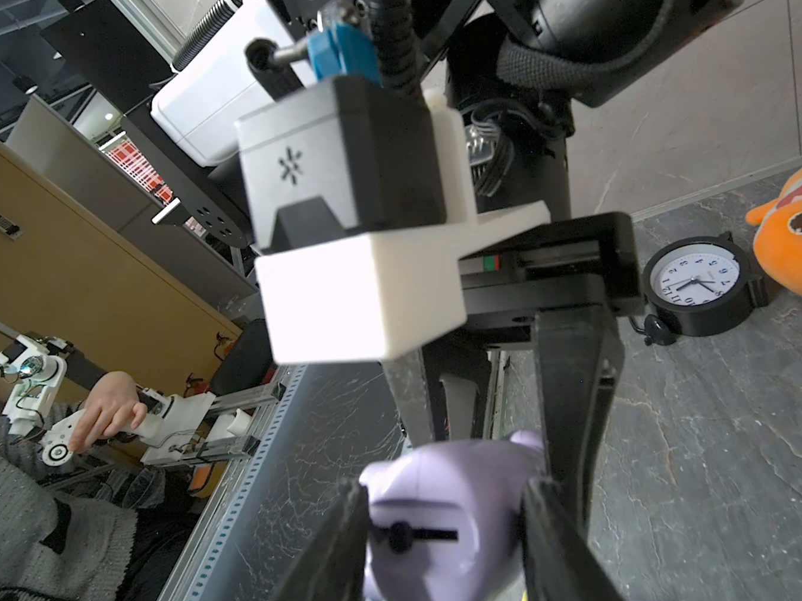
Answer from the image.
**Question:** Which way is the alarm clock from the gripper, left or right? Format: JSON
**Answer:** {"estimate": "right"}

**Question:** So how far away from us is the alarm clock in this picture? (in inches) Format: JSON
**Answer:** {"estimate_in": 17}

